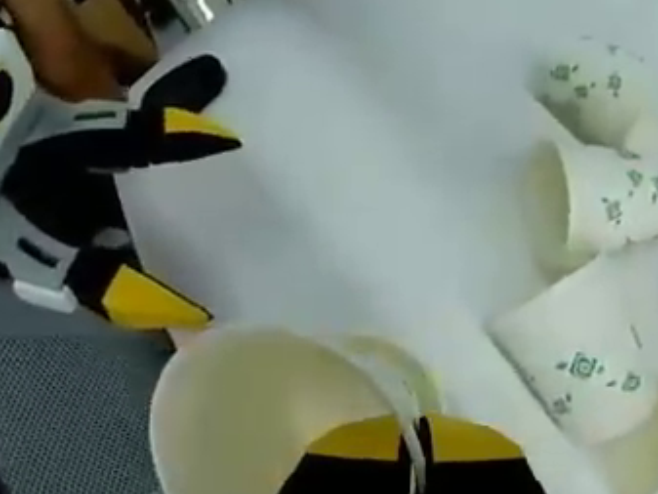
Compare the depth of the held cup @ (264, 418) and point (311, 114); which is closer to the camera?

The held cup @ (264, 418).

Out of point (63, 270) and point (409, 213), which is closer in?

Point (63, 270).

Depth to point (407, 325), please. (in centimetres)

24.1cm.

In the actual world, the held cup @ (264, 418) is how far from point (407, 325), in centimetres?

12.6cm.

